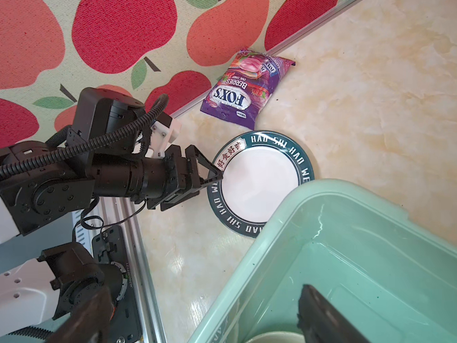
| fingertips to the mint-green plastic bin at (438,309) along approach axis | 9.7 centimetres |
| lateral and vertical gripper move to the mint-green plastic bin | 25.3 centimetres to the right, then 14.8 centimetres down |
| side shift to align with the candy bag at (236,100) | 6.4 centimetres to the right |
| TCP approach offset of the candy bag | 40.5 centimetres |
